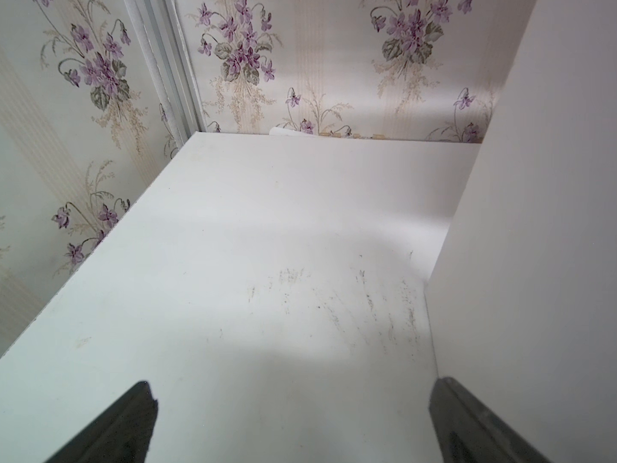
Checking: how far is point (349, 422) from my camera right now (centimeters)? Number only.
17.2
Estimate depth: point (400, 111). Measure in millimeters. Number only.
411
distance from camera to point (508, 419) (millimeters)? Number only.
120
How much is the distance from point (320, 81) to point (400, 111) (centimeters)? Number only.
12.0
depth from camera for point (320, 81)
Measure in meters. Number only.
0.405
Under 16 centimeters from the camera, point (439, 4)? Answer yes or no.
no
